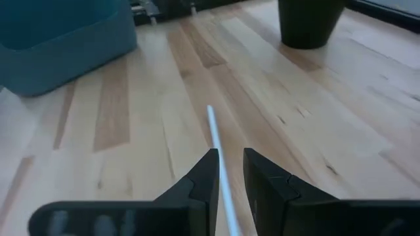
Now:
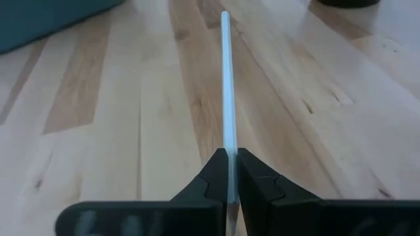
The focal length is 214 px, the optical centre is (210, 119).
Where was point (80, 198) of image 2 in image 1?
[132, 192]
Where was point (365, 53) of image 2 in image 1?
[318, 81]
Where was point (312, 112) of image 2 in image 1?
[285, 124]
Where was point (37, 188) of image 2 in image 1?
[99, 188]
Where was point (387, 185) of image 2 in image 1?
[332, 164]
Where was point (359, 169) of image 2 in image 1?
[315, 156]
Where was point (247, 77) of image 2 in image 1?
[238, 102]
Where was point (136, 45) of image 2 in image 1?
[151, 83]
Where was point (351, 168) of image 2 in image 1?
[310, 156]
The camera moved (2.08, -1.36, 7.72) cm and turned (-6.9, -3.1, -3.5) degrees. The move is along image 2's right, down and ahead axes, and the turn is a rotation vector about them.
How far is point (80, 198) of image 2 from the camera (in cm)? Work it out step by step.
Same point in image 1: (132, 192)
Lens distortion: small
With the camera's turn undone = (132, 192) rotated by (6.9, 3.1, 3.5) degrees = (144, 159)
Disparity in x = 144 − 80 = 64 px
Pixels from centre = 144 − 210 = -66 px
Depth = (focal length × move right − pixels from centre × move ahead) / disparity = (214 × 2.08 − (-66) × 7.72) / 64 = (445.12 − (-509.52)) / 64 = 954.64 / 64 = 14.9 cm
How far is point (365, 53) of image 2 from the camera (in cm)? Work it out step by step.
Same point in image 1: (318, 81)
Lens distortion: small
With the camera's turn undone = (318, 81) rotated by (6.9, 3.1, 3.5) degrees = (339, 60)
Disparity in x = 339 − 365 = -26 px
Pixels from centre = 339 − 210 = 129 px
Depth = (focal length × move right − pixels from centre × move ahead) / disparity = (214 × 2.08 − 129 × 7.72) / (-26) = (445.12 − 995.88) / (-26) = -550.76 / (-26) = 21.2 cm
